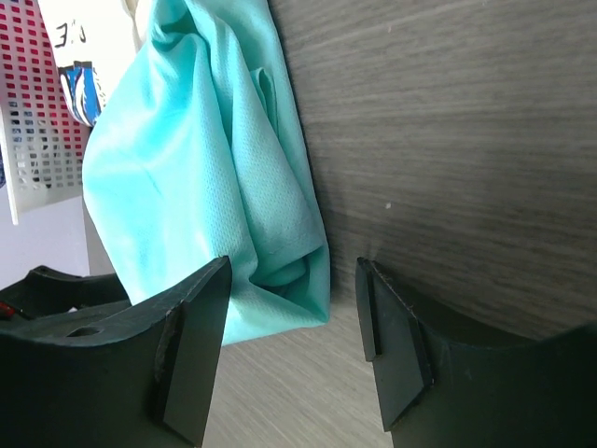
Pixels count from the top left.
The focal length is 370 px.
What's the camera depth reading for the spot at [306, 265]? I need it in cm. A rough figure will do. 16 cm
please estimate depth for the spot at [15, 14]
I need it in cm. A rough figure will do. 41 cm
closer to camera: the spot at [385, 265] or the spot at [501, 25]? the spot at [501, 25]
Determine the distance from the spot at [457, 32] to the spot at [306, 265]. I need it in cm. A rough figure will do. 10 cm
